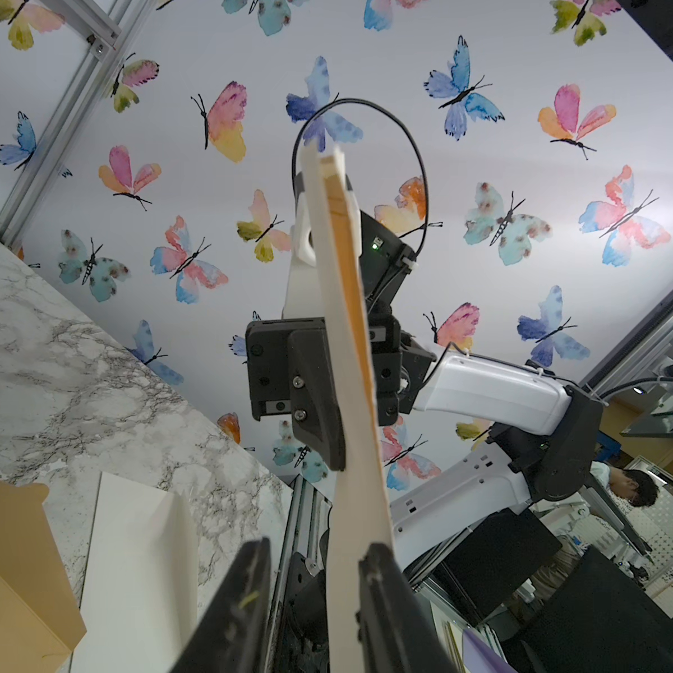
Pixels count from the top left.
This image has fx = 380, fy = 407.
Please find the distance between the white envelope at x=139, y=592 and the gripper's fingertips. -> 403 millimeters.
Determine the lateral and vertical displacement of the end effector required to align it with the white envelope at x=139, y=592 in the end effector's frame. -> Left: 181 millimeters, down: 311 millimeters.
